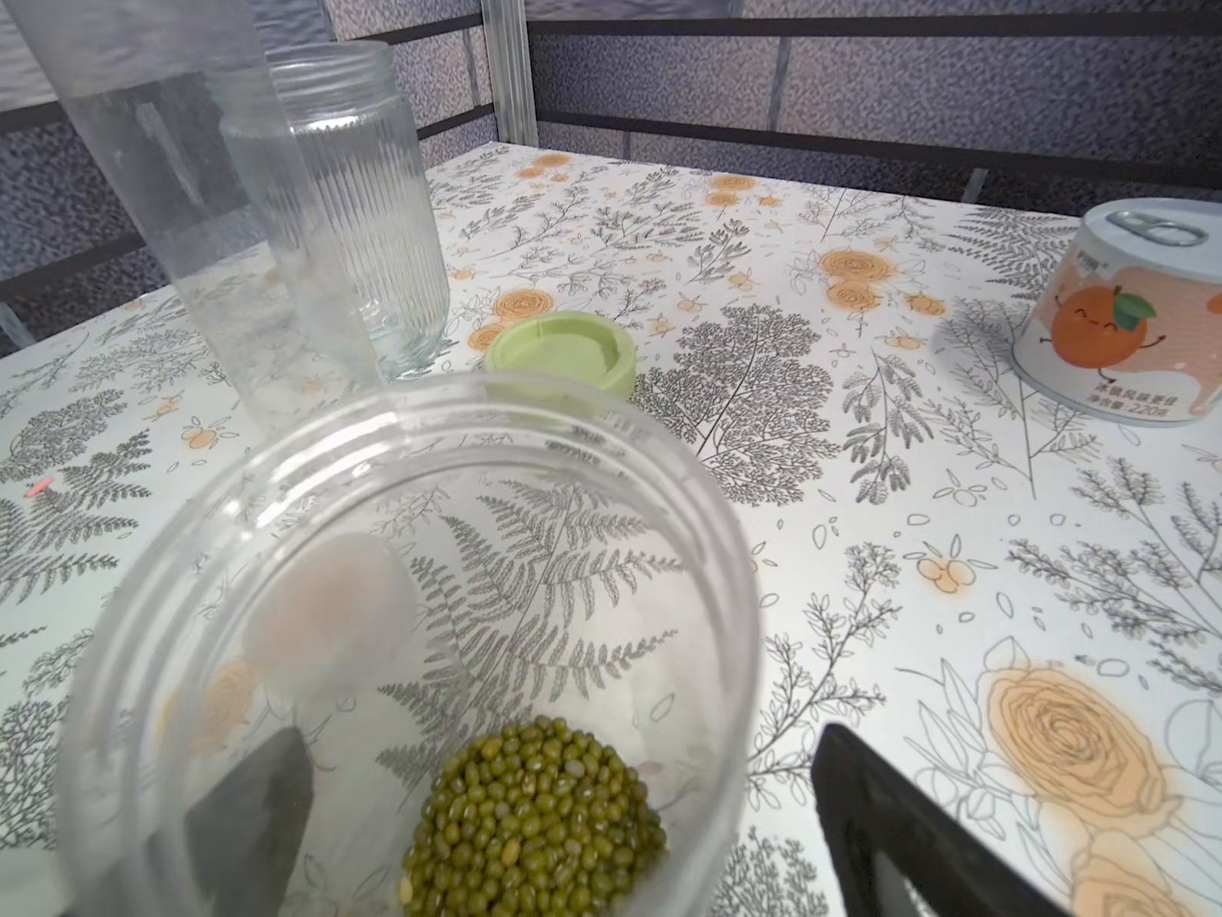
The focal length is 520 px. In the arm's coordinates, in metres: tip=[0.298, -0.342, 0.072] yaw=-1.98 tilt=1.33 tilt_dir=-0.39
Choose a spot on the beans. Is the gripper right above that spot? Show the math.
Beans: at (536, 811)
Where the gripper would land: (571, 822)
Gap right in the picture ≈ -0.009 m
Gap up in the picture ≈ 0.003 m
Picture right, in the arm's axes = (cos(yaw), sin(yaw)) = (cos(-1.98), sin(-1.98)) = (-0.398, -0.917)
Picture up, in the arm's axes = (-sin(yaw), cos(yaw)) = (0.917, -0.398)
Move = gap right × picture right + gap up × picture up = -0.009 × (-0.398, -0.917) + 0.003 × (0.917, -0.398) = (0.006, 0.007) m
Goal = tip + move = (0.298, -0.342) + (0.006, 0.007) = (0.304, -0.335) m
Length of the move = √(0.006² + 0.007²) = 0.009 m
Lined up (within 0.02 m)? 0.009 < 0.02, so yes
